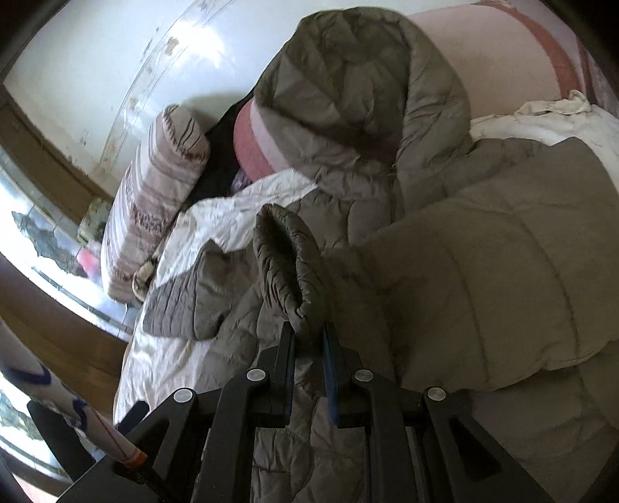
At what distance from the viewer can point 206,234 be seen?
550 millimetres

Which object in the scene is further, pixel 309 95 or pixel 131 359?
pixel 131 359

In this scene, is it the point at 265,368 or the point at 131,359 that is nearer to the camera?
the point at 265,368

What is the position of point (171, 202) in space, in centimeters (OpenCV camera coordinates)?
(-37.6, -18.1, 57.1)

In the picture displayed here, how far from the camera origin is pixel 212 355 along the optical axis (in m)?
0.280

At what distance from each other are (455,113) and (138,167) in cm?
75.0

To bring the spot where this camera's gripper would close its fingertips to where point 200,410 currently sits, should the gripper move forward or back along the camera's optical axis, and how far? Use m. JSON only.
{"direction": "back", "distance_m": 0.070}

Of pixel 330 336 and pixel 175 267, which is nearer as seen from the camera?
pixel 330 336

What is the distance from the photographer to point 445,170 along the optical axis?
22.2 centimetres

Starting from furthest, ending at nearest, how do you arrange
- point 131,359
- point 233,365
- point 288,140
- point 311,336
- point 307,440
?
point 131,359 → point 288,140 → point 233,365 → point 307,440 → point 311,336

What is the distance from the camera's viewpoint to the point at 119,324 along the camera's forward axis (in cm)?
86.1

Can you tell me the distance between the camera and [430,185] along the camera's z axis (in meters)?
0.226

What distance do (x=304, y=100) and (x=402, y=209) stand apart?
194mm

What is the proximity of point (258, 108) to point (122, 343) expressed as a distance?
1.141 metres

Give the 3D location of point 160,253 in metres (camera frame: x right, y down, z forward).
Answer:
(-0.468, -0.046, 0.661)

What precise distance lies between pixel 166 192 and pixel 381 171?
542mm

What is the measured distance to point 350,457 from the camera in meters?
0.136

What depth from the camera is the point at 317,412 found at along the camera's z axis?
17.2 cm

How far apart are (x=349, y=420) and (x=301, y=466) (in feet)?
0.478

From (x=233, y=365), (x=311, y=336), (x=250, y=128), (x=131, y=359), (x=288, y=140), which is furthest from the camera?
(x=131, y=359)

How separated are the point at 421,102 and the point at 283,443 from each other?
39.0cm

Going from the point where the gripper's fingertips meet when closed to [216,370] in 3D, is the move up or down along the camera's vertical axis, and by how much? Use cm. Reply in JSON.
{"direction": "down", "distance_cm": 9.0}

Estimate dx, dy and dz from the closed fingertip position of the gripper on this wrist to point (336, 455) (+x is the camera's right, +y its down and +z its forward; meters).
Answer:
(0.022, 0.110, 0.012)

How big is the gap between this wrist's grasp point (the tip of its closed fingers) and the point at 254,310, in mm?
167

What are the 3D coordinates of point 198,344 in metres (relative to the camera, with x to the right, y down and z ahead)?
(-0.185, 0.133, 0.363)

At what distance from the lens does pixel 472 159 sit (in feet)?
0.668

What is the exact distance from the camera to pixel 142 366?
0.462 m
